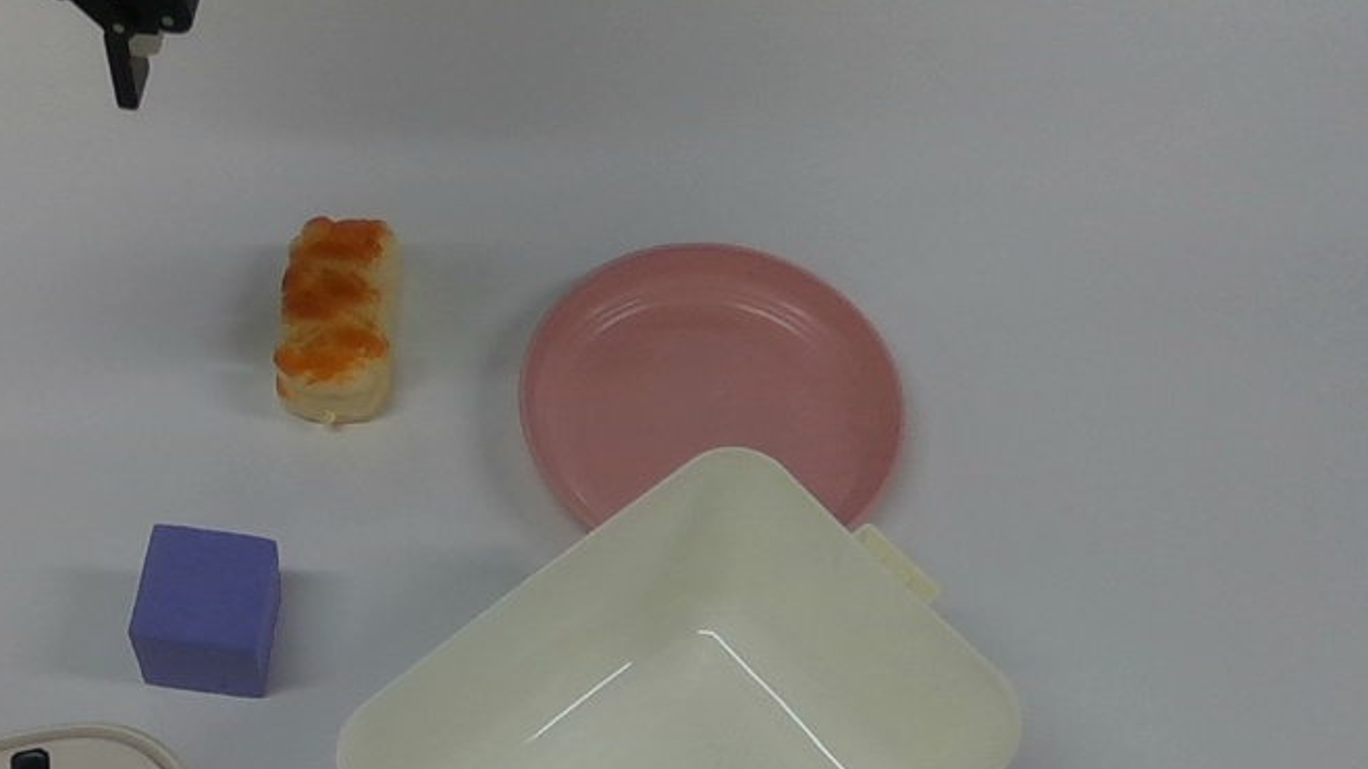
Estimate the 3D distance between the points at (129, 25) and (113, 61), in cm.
2.3
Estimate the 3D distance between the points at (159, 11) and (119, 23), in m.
0.017
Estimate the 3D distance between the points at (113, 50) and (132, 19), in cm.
1.9
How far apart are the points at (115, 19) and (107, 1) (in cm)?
0.8
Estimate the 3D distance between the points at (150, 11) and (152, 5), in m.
0.003
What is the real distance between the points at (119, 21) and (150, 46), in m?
0.026
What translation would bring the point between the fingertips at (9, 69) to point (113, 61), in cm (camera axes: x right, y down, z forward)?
4.3, 0.6, -2.9
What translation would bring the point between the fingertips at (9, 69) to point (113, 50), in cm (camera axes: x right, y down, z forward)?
4.4, 0.4, -3.5
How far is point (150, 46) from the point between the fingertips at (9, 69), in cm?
6.1
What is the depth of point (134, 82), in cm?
66.6
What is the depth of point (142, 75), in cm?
66.3
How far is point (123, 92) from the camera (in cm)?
66.7
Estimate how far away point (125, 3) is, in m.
0.631
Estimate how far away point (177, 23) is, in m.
0.630
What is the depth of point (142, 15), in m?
0.636
